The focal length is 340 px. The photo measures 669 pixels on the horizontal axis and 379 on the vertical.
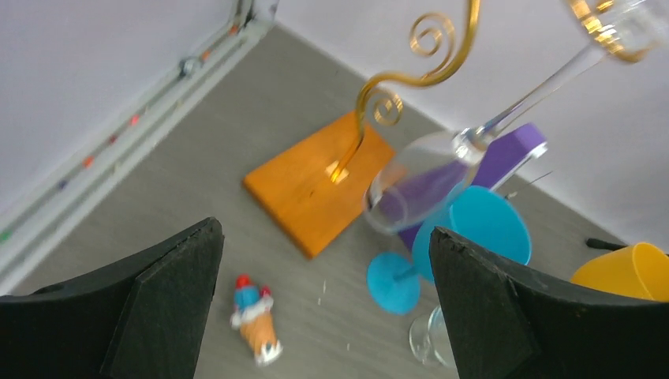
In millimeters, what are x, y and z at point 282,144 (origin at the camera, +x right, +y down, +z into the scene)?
(-69, -62, 455)

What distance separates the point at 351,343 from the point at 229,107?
0.326m

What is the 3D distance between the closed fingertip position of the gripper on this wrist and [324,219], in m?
0.251

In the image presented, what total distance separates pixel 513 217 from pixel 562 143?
37.1 cm

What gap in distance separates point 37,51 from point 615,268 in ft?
1.925

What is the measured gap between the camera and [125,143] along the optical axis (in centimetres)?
38.6

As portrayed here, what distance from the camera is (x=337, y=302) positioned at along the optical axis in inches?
14.96

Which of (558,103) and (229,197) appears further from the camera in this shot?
(558,103)

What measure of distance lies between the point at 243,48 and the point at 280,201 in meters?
0.273

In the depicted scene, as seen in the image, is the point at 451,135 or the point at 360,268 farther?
the point at 360,268

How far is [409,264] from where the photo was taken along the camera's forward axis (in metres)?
0.439

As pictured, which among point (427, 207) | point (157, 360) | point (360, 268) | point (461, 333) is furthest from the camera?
point (360, 268)

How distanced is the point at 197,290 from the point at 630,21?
0.639 feet

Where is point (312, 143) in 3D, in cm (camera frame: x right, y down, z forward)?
(-2.9, -6.2, 44.7)

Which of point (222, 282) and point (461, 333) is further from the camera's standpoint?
point (222, 282)

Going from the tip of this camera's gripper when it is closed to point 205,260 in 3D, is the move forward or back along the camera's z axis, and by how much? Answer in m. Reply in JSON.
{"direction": "back", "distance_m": 0.022}

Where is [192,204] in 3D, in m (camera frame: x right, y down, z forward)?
(-0.154, 0.015, 0.369)

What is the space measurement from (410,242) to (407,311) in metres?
0.087

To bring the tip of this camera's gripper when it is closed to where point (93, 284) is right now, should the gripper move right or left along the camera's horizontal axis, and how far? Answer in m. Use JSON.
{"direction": "left", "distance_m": 0.053}

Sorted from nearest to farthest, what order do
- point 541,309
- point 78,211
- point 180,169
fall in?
point 541,309
point 78,211
point 180,169

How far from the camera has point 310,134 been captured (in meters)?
0.483

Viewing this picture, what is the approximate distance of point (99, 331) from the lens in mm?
69

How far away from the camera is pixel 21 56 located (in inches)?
10.45

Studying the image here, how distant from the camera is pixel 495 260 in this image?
10.0 cm

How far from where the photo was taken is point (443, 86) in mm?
581

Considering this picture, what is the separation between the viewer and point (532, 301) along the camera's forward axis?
75mm

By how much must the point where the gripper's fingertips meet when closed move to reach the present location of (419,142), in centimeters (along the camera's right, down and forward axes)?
(6.5, -5.3, 9.7)
